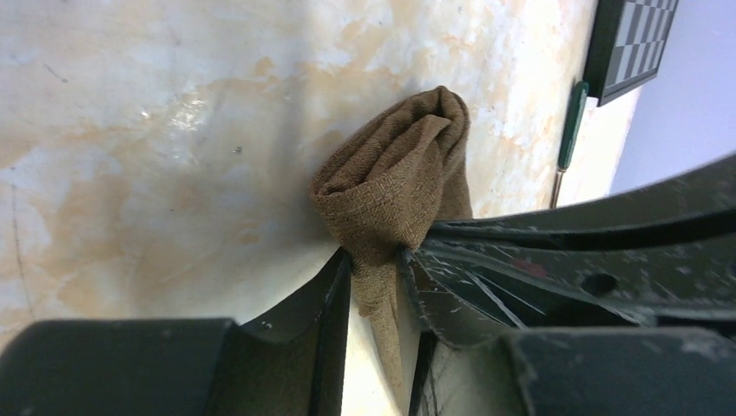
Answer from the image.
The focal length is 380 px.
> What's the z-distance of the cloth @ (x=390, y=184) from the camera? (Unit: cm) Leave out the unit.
12.4
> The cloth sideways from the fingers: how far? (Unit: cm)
0.5 to the right
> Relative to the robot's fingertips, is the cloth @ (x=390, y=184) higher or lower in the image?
higher
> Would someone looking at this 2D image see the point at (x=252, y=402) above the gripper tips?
no
